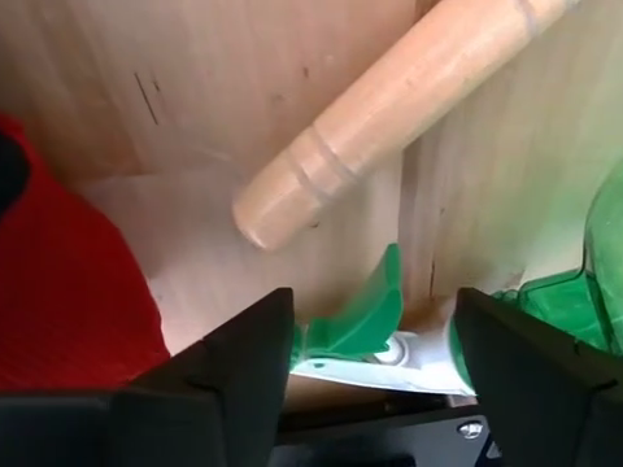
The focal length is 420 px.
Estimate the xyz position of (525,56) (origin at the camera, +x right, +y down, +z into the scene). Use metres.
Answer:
(0.048, -0.040, 0.092)

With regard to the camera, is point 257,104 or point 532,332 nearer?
point 532,332

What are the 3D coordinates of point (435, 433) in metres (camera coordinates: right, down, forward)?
(0.050, 0.080, 0.164)

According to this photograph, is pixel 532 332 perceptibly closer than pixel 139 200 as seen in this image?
Yes

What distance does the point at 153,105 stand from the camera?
0.094m

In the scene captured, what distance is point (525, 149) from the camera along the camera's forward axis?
108mm

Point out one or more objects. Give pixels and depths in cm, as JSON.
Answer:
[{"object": "red-and-black glove", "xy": [38, 299], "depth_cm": 7.7}, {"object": "wooden-handled rake", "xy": [390, 105], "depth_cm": 8.0}]

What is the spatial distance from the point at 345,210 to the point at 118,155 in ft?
0.189

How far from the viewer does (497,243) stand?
12.9 cm

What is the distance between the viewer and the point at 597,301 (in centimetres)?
9.3

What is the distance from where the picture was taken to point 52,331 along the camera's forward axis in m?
0.079

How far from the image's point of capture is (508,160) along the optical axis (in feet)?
0.359

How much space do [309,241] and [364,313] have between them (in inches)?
1.01

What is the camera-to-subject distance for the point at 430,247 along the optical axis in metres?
0.127

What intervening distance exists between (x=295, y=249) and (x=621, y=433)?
3.49 inches

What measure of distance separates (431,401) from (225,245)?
0.345ft

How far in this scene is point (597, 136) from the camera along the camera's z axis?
10.7 cm

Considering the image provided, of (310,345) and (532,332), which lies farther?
(310,345)
